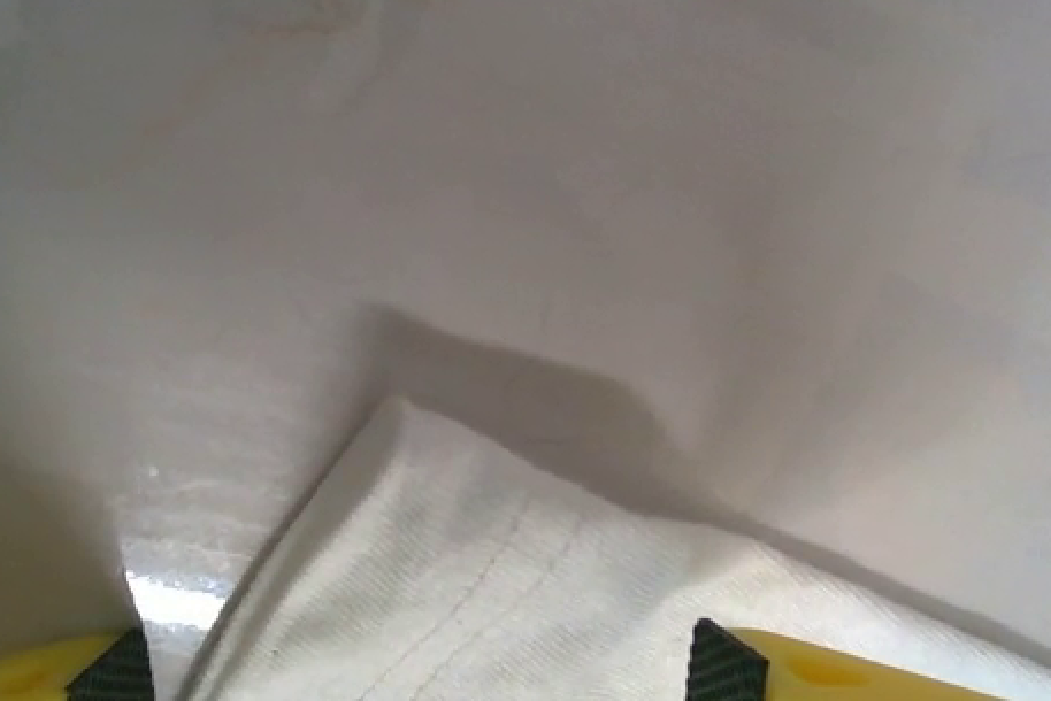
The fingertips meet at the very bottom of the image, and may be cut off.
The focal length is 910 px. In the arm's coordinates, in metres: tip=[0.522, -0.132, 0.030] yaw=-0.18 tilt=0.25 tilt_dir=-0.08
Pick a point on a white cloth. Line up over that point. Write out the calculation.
White cloth: at (435, 699)
Spot straight below the gripper: (399, 631)
Error right in the picture ≈ 0.004 m
Error up in the picture ≈ -0.011 m
Picture right, in the arm's axes = (cos(yaw), sin(yaw)) = (cos(-0.18), sin(-0.18)) = (0.984, -0.179)
Picture up, in the arm's axes = (-sin(yaw), cos(yaw)) = (0.179, 0.984)
Move = error right × picture right + error up × picture up = 0.004 × (0.984, -0.179) + (-0.011) × (0.179, 0.984) = (0.002, -0.012) m
Target = tip + move = (0.522, -0.132) + (0.002, -0.012) = (0.524, -0.144) m
Length of the move = √(0.002² + (-0.012)²) = 0.012 m
Lined up to begin with (within 0.02 m)? 0.012 < 0.02, so yes
